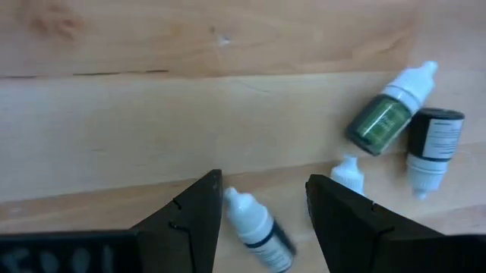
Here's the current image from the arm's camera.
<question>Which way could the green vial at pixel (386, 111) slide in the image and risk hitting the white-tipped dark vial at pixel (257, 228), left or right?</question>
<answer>Left.</answer>
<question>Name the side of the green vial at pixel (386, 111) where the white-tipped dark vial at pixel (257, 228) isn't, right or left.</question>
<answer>Right.</answer>
